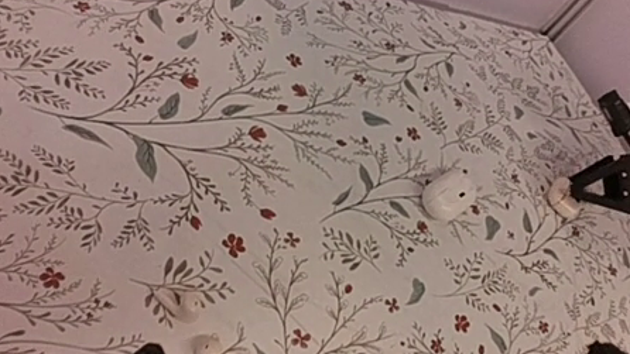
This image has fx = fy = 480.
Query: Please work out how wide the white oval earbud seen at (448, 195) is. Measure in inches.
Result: 1.5 in
